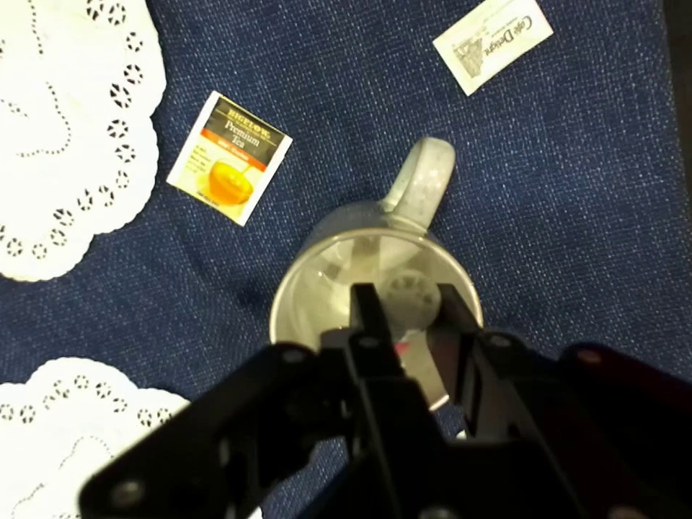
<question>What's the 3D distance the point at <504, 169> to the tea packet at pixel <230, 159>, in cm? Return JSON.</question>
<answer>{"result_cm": 17}</answer>
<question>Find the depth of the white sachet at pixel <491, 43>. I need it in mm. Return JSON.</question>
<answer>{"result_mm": 311}</answer>
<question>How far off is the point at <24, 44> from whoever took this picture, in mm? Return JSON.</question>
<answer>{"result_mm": 308}</answer>
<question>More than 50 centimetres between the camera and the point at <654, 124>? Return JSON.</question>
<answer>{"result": false}</answer>
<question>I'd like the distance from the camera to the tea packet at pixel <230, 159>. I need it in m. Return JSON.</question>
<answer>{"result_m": 0.32}</answer>
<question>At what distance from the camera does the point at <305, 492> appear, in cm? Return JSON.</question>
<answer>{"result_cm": 39}</answer>
